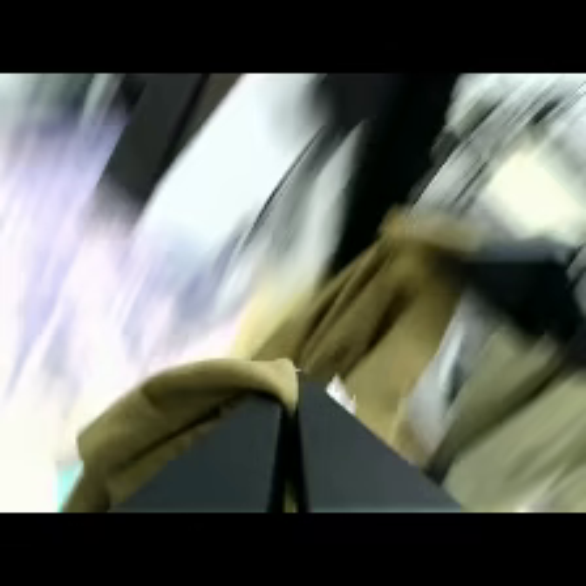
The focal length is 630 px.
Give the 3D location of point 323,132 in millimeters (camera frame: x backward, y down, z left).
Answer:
(-1037, -280, -81)

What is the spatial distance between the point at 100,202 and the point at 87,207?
43 millimetres

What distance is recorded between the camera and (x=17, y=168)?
1.025 m

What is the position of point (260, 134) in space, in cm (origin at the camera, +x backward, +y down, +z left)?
(-105.4, -28.1, 2.3)

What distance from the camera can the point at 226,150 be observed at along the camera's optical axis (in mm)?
1075

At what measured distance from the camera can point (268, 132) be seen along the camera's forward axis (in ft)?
3.446

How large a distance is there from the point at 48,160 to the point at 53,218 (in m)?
0.141

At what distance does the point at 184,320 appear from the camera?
102.9cm

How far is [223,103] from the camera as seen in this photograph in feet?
3.385

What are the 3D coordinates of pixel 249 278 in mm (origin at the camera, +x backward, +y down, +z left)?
(-1192, -43, 46)

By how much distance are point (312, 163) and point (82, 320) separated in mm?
464

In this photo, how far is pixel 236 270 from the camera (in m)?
1.187

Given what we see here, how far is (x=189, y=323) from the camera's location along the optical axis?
103.2cm

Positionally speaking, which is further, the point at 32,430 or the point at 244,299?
the point at 244,299

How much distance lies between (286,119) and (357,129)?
117mm

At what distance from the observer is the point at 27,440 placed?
76.2 cm

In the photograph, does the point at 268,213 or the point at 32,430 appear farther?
the point at 268,213

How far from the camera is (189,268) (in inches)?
43.79

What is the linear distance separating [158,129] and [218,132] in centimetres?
10.1

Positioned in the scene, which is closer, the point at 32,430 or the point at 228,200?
the point at 32,430

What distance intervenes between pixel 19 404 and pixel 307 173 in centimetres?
59.7
